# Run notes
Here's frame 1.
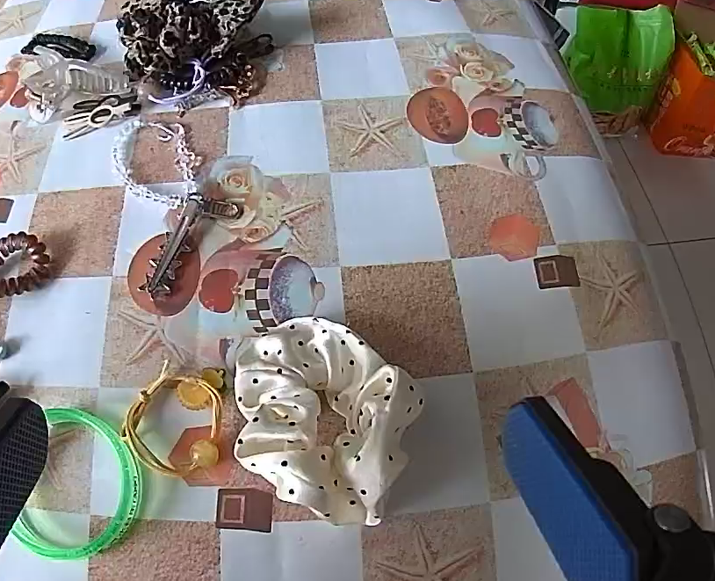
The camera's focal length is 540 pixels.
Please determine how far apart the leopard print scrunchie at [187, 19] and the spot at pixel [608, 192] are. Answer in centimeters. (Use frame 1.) approx 31.0 centimeters
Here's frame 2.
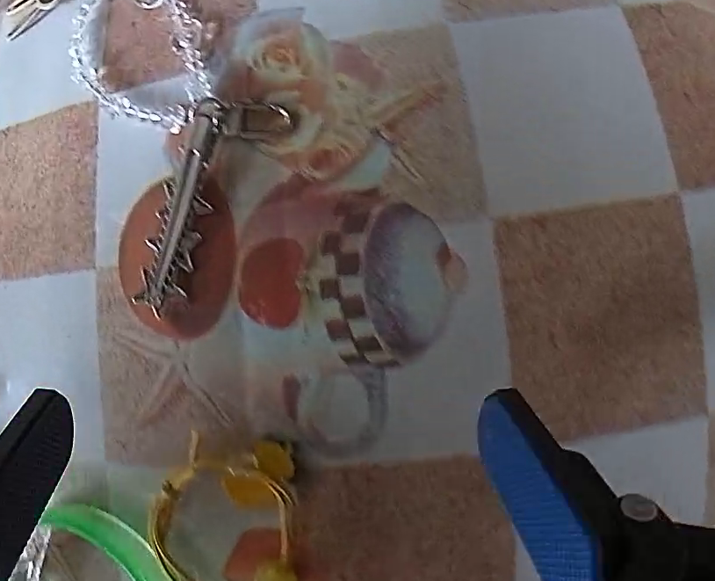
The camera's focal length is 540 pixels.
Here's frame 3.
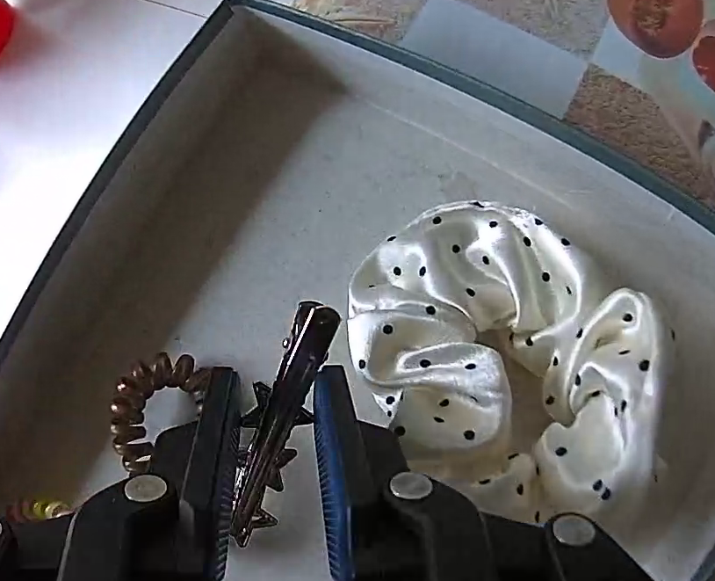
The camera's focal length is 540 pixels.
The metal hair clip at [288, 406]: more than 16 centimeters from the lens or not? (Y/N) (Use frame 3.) N
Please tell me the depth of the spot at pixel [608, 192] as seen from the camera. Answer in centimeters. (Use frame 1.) It's about 32.6 centimeters away.
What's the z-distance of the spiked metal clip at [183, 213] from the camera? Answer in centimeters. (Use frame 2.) Roughly 15.8 centimeters from the viewpoint.
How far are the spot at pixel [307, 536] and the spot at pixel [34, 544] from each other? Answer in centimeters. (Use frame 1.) Approximately 13.4 centimeters.
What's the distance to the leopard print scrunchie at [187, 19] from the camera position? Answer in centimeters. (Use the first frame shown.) Estimated at 33.0 centimeters.
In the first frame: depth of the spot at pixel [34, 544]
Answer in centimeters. About 20.8 centimeters.
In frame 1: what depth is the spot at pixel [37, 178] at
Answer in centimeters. I'd say 31.1 centimeters.
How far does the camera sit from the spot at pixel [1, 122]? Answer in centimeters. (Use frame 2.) Close to 18.3 centimeters.
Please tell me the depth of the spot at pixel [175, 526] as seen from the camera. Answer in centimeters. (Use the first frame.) Looks like 22.6 centimeters.
